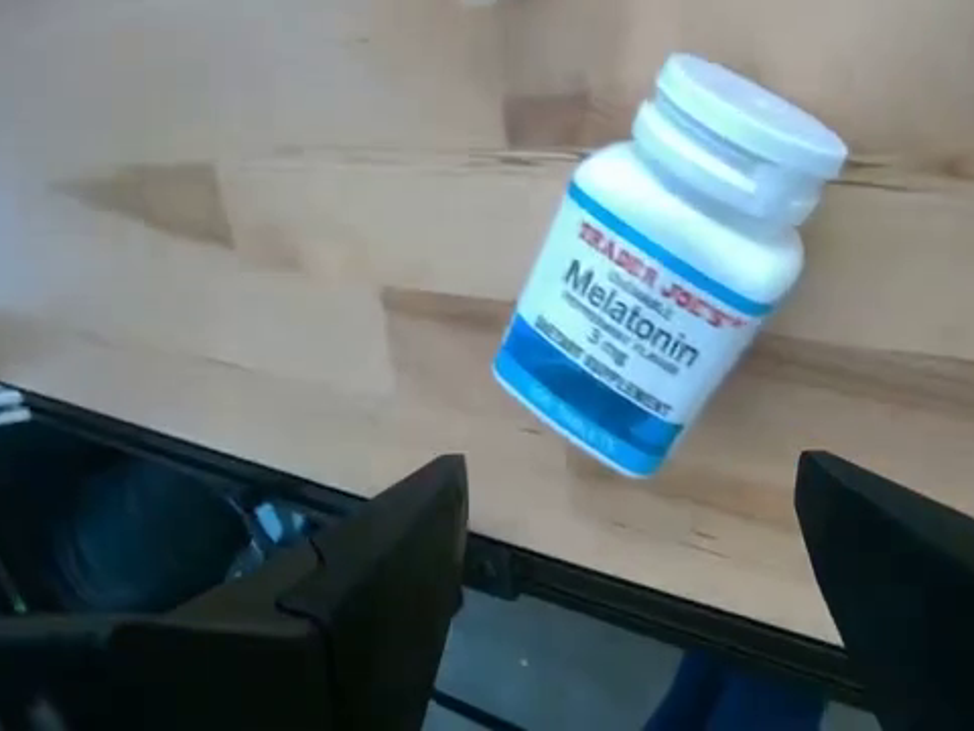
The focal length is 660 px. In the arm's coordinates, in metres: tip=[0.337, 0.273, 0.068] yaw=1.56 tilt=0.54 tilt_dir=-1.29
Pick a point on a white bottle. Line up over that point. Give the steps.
White bottle: at (668, 264)
Spot straight below the gripper: (713, 387)
Gap right in the picture ~ -0.011 m
Gap up in the picture ~ 0.025 m
Picture right, in the arm's axes = (cos(yaw), sin(yaw)) = (cos(1.56), sin(1.56)) = (0.011, 1.000)
Picture up, in the arm's axes = (-sin(yaw), cos(yaw)) = (-1.000, 0.011)
Move = gap right * picture right + gap up * picture up = -0.011 * (0.011, 1.000) + 0.025 * (-1.000, 0.011) = (-0.025, -0.011) m
Goal = tip + move = (0.337, 0.273) + (-0.025, -0.011) = (0.312, 0.262) m
Distance to move = sqrt((-0.025)**2 + (-0.011)**2) = 0.027 m
Lined up already (within 0.02 m)? 0.027 >= 0.02, so no
